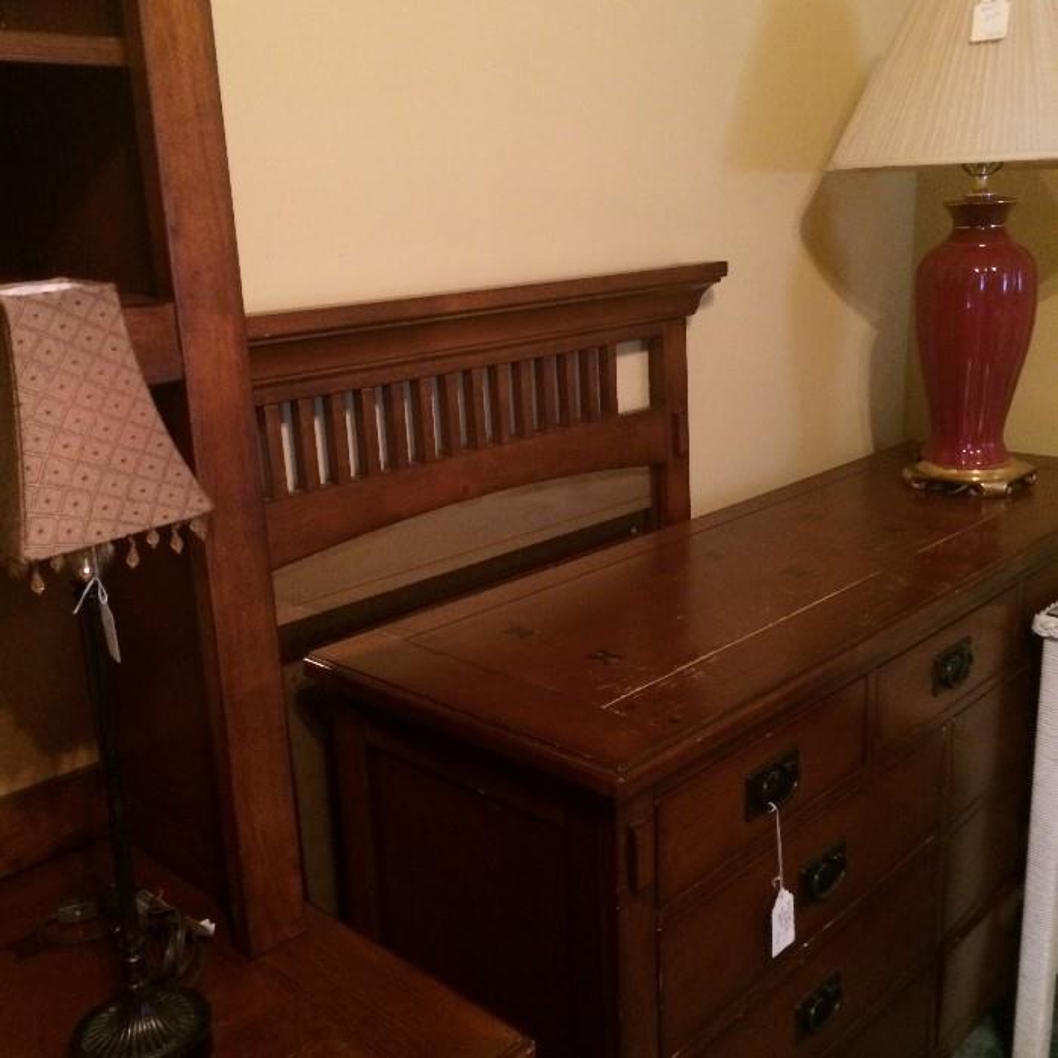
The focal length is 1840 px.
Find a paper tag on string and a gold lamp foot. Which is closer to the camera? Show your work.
Paper tag on string: pixel (782, 898), depth ~ 186.8 cm
Gold lamp foot: pixel (971, 478), depth ~ 241.2 cm
Comparison: 186.8 < 241.2
Closer: paper tag on string
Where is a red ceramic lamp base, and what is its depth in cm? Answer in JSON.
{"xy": [974, 349], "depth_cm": 236.2}
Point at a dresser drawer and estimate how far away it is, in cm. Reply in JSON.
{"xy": [838, 878], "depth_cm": 196.9}
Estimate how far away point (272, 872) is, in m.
1.70
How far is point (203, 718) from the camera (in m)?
1.68
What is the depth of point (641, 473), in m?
2.39
